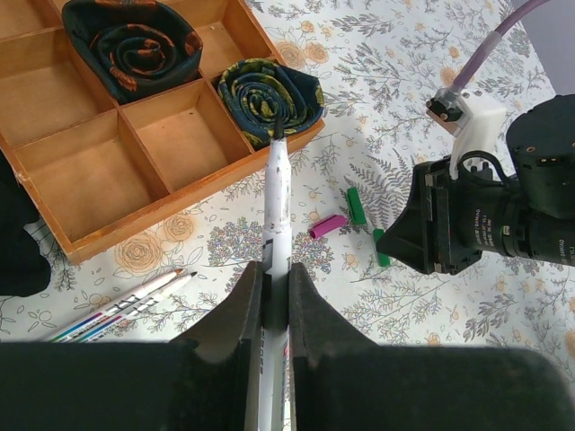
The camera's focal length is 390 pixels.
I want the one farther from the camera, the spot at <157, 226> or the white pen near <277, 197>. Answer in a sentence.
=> The more distant is the spot at <157, 226>.
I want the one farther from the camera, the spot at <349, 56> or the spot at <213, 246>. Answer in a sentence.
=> The more distant is the spot at <349, 56>.
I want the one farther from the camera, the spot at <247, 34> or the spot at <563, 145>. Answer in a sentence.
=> The more distant is the spot at <247, 34>.
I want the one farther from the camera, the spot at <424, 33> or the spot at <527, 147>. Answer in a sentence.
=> The more distant is the spot at <424, 33>.
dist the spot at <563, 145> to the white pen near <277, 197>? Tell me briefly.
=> Somewhere around 7.3 inches.
